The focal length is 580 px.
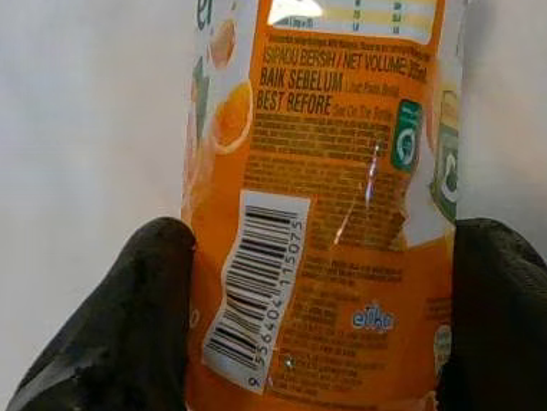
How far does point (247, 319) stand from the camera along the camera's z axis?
0.273 ft

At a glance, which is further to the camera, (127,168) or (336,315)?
(127,168)

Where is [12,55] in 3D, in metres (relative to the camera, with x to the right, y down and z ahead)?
(-0.084, -0.048, 0.185)

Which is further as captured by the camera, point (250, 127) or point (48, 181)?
point (48, 181)

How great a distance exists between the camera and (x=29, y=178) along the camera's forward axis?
0.567 ft

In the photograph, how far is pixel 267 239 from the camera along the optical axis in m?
0.082

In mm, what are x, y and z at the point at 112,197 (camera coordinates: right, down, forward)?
(-45, -2, 162)

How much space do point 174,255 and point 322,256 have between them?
0.86 inches

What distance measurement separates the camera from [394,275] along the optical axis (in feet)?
0.264

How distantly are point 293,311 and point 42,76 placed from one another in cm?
13.4

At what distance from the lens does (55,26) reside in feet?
0.597

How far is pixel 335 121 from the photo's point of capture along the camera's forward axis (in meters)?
0.080

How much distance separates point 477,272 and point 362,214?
0.018 meters

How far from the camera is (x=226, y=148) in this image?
0.283 feet

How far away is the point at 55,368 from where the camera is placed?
0.066m

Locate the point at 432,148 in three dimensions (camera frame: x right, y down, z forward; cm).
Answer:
(2.3, -0.8, 8.4)

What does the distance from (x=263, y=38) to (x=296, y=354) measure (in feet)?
0.148

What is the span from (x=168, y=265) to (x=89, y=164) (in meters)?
0.094

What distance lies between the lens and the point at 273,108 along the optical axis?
0.271 feet

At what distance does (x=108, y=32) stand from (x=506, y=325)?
0.146 meters
